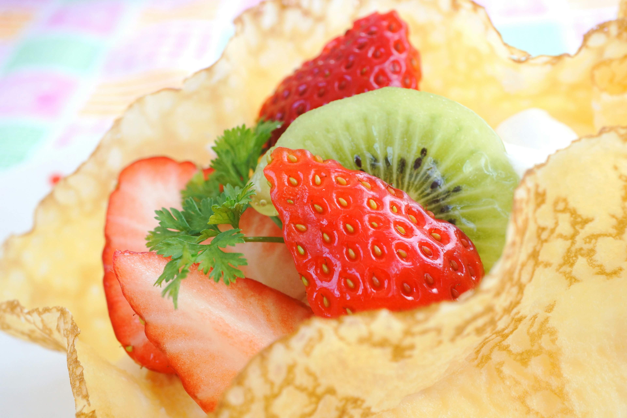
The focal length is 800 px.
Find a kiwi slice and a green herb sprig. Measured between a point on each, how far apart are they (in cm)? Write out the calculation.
Kiwi slice: at (414, 156), depth ≈ 13.6 cm
Green herb sprig: at (211, 213), depth ≈ 13.7 cm
Difference across the image ≈ 3.6 cm
Depth difference = 13.7 − 13.6 = 0.1 cm
Straight-line distance = √(difference across the image² + depth difference²) = √(3.6² + 0.1²) = 3.6 cm
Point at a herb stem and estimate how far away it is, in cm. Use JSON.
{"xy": [264, 239], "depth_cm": 13.4}
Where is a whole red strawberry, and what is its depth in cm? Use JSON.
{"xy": [365, 239], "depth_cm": 11.9}
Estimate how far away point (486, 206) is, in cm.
13.2
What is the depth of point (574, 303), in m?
0.129
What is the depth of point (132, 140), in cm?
18.2
